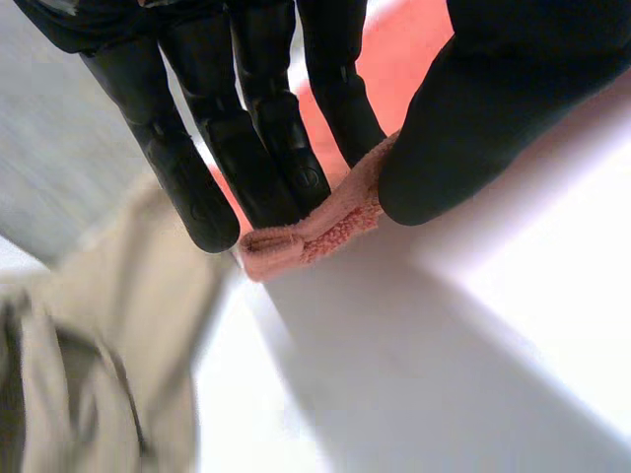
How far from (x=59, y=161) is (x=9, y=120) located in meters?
0.076

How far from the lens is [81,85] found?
552mm

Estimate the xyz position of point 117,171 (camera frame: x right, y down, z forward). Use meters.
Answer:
(-0.314, -0.107, 0.608)

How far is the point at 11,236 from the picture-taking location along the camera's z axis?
0.583 metres

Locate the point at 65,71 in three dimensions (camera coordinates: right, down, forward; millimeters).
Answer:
(-354, -238, 540)

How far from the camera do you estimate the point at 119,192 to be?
0.619 meters

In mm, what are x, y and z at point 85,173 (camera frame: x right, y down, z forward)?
(-356, -102, 592)

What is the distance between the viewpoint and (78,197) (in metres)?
0.599

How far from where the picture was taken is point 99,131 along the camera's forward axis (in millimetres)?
580

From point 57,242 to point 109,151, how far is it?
17.0 centimetres

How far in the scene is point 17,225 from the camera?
58.1 cm

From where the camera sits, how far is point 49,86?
539 mm

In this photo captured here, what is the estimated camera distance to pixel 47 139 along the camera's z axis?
55.9 cm

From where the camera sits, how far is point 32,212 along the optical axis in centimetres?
58.3
